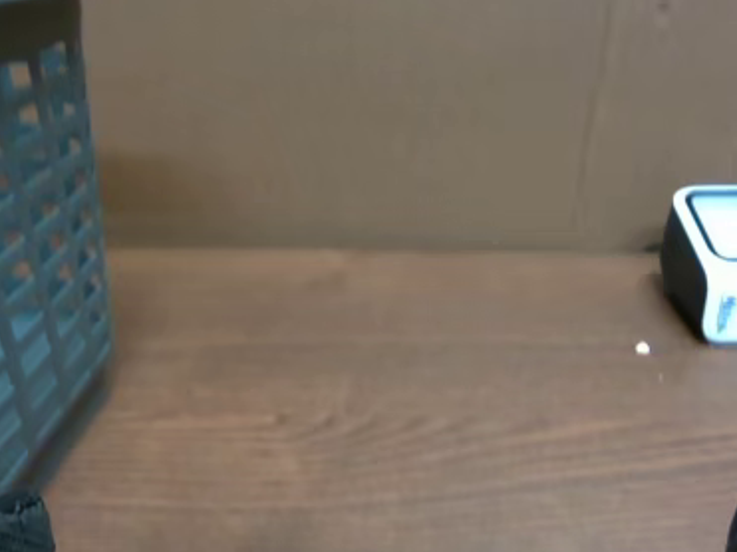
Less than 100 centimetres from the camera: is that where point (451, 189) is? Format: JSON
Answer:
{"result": true}
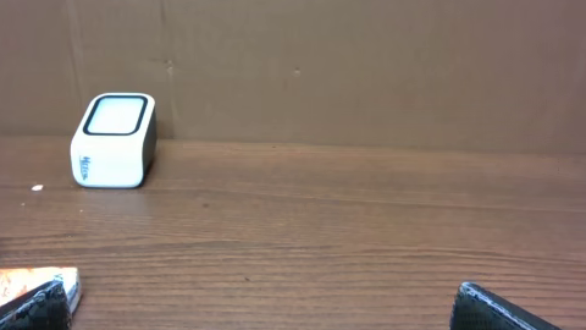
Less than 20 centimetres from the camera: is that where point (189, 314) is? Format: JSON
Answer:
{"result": false}
